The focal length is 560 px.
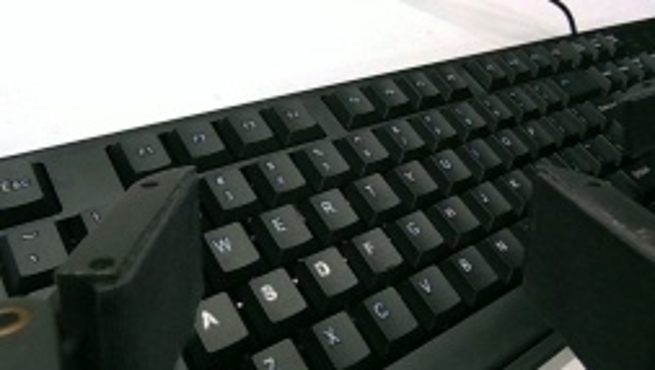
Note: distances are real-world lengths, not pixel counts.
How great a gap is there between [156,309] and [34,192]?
9.7 cm

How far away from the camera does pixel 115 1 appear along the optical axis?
0.837ft

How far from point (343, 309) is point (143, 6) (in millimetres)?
176

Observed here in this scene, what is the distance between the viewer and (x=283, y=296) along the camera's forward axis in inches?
6.27

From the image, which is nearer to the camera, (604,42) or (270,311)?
(270,311)

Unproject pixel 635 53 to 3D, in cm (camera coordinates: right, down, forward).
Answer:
(18.8, -8.0, 34.0)

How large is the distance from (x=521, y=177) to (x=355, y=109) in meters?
0.072

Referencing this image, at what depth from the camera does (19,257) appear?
0.143m

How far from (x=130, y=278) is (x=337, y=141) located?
0.145 m

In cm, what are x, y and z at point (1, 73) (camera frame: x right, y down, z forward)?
(-12.3, -4.2, 20.8)

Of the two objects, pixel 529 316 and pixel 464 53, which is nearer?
pixel 529 316

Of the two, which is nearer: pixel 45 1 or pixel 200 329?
pixel 200 329

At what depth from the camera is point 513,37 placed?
345 millimetres

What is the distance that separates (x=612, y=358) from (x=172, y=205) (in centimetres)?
6.9

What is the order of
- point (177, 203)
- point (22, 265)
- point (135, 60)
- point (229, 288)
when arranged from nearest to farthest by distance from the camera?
point (177, 203)
point (22, 265)
point (229, 288)
point (135, 60)

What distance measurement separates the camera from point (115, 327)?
0.067 m

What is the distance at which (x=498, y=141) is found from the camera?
0.771 ft

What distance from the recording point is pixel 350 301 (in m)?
0.170

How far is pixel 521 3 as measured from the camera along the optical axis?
0.381 m

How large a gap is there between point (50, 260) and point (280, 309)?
0.203 ft

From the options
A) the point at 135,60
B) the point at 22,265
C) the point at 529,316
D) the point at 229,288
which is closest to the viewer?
the point at 22,265

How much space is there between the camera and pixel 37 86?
0.209 m

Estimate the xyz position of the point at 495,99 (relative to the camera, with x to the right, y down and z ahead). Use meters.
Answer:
(0.076, -0.039, 0.253)
